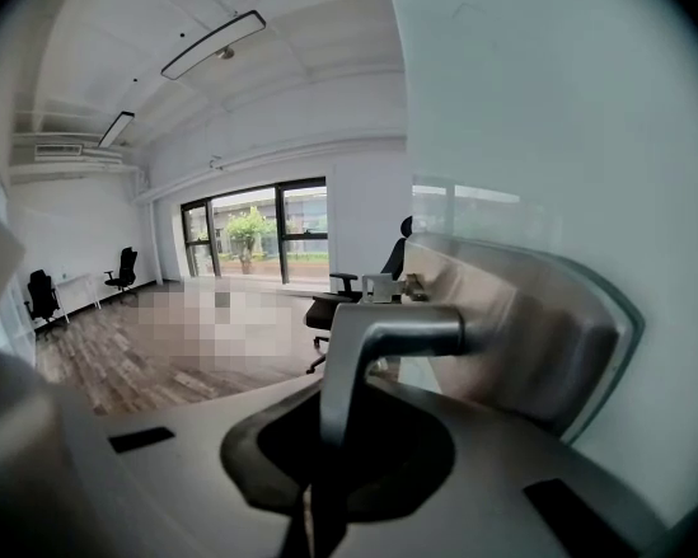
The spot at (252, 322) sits 213 centimetres from the camera.
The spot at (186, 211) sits 332 centimetres from the camera.
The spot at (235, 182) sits 279 centimetres from the camera.
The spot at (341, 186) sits 240 centimetres from the camera.
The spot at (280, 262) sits 319 centimetres from the camera.
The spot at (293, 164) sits 253 centimetres from the camera.
